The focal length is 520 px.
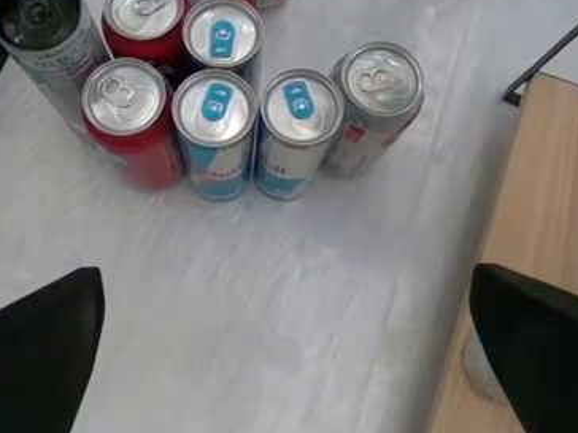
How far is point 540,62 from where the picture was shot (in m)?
0.43

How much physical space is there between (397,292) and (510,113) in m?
0.20

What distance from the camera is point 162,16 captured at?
33.4cm

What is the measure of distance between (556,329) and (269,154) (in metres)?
0.27

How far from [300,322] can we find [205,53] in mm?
225

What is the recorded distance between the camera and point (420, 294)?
43.7cm

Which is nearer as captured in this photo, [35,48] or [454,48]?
[35,48]

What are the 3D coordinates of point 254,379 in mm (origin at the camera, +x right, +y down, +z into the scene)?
(-28, 130, 410)

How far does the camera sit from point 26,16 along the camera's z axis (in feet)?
0.95

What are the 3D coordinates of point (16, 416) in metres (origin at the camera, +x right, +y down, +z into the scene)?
(-0.039, 0.029, 0.070)

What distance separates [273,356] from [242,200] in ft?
0.43

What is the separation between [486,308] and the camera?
0.353 ft

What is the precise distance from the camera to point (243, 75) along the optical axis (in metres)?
0.33

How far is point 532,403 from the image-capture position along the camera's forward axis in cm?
9.4

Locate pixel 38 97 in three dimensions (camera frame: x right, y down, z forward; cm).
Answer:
(-22.6, -10.8, 44.2)

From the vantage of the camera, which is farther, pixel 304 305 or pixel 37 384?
pixel 304 305

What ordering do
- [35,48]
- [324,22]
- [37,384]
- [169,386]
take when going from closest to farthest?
[37,384], [35,48], [169,386], [324,22]

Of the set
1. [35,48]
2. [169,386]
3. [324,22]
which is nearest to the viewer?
[35,48]

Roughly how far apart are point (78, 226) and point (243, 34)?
218 millimetres

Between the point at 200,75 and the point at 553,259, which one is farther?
the point at 553,259

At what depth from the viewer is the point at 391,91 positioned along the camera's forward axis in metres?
0.34

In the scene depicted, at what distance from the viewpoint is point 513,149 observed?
424mm

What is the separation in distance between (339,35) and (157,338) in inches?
12.49
